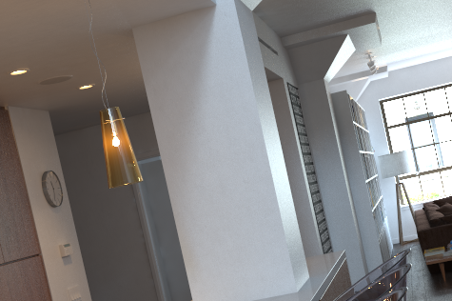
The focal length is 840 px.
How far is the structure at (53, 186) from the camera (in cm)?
689.8
